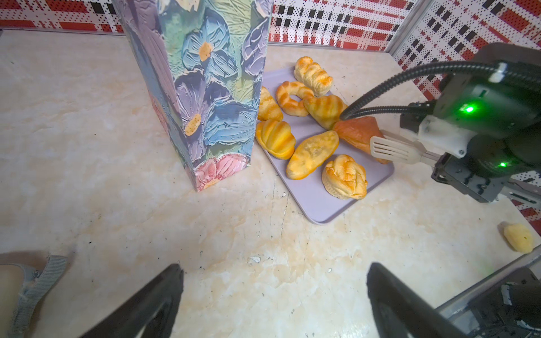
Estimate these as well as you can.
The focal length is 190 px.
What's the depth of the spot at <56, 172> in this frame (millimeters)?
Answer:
294 mm
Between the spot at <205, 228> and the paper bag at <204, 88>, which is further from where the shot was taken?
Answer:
the spot at <205, 228>
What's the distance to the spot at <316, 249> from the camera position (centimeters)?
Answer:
32.8 cm
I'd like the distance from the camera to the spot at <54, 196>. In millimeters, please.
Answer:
279 mm
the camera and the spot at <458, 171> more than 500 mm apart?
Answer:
no
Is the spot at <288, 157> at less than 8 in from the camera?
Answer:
no
